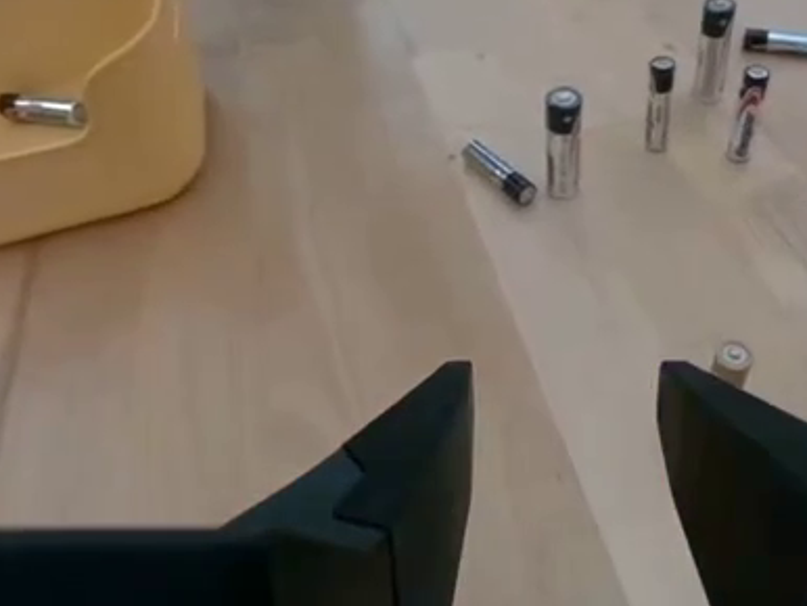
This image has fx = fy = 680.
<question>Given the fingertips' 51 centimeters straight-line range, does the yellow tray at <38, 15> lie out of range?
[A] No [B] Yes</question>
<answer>A</answer>
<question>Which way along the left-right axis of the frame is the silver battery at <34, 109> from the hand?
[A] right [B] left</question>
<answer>B</answer>
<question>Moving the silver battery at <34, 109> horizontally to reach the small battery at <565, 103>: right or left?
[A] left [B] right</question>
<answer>B</answer>
